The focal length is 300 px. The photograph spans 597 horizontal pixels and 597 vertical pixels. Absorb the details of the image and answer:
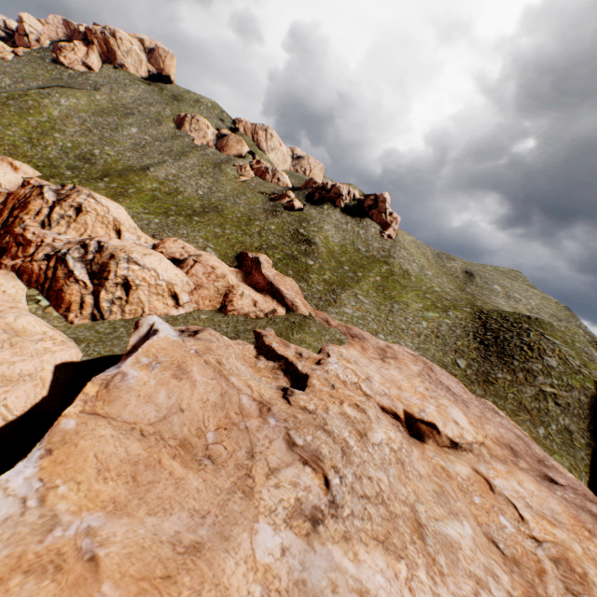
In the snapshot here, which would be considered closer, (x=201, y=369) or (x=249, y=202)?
(x=201, y=369)

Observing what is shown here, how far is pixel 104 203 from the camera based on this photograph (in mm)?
40906

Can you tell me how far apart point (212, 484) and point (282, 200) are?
67.7m

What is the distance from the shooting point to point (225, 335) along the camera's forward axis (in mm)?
31766

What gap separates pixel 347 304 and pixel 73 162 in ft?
208

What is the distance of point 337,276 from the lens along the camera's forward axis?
49.1 meters

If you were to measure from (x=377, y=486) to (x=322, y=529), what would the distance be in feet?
14.0

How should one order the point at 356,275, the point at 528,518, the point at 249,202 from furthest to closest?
the point at 249,202
the point at 356,275
the point at 528,518

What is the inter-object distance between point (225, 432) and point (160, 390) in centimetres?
458

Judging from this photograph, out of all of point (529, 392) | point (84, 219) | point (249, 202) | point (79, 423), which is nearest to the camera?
point (79, 423)

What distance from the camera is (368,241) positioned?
6500 cm

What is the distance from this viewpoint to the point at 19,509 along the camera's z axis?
1043 cm

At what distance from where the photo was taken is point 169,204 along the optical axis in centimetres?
5875

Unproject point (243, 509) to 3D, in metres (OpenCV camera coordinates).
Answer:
(-2.33, 9.01, 12.73)

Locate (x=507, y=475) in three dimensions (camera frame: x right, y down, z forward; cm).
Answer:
(1555, 1313, 2217)

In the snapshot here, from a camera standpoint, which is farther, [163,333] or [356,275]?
[356,275]

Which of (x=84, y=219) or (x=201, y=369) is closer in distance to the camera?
(x=201, y=369)

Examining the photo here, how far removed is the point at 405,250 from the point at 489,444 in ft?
161

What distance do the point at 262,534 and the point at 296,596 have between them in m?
2.27

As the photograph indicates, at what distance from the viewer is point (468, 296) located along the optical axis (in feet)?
195

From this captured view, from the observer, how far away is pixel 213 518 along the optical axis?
39.5 ft

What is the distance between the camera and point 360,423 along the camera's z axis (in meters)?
18.7

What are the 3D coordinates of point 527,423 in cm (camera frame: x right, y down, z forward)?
(2369, 1288, 3088)
